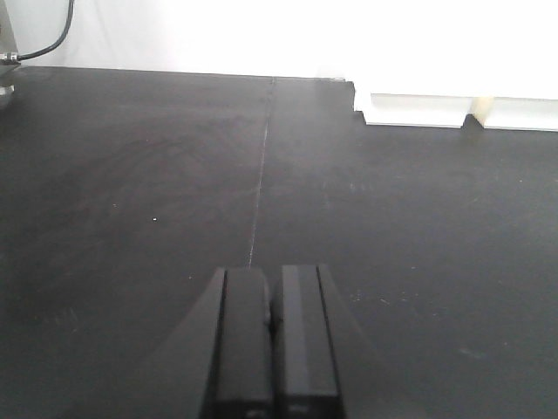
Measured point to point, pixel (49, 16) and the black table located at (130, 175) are 457 mm apart.
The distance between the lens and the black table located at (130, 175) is 461 mm.
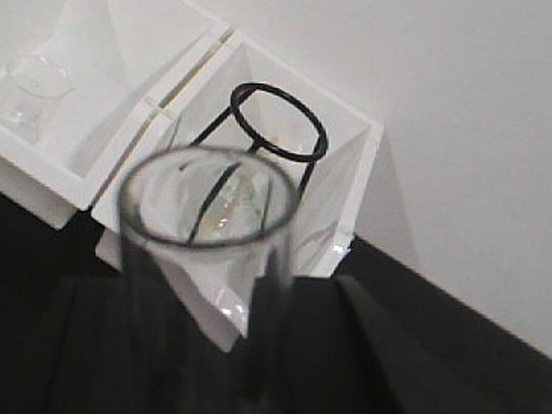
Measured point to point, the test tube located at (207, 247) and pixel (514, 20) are 557 mm apart.
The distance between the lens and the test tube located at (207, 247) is 99 mm.
